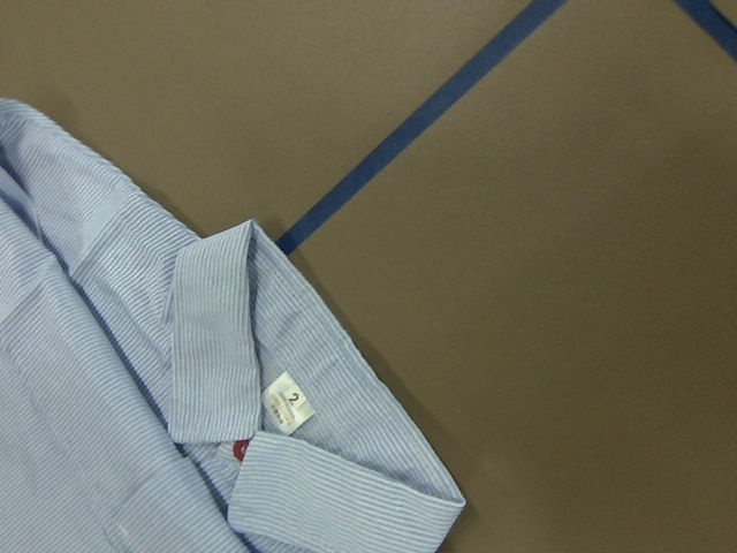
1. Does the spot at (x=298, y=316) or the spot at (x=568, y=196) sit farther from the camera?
the spot at (x=298, y=316)
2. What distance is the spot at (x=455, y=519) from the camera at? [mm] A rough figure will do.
around 226 mm
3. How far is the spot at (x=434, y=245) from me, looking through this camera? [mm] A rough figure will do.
around 238 mm
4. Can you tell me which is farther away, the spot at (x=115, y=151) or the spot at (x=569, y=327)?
the spot at (x=115, y=151)
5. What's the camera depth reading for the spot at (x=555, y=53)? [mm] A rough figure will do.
around 221 mm
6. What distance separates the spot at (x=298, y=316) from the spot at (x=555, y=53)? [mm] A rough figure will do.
around 161 mm
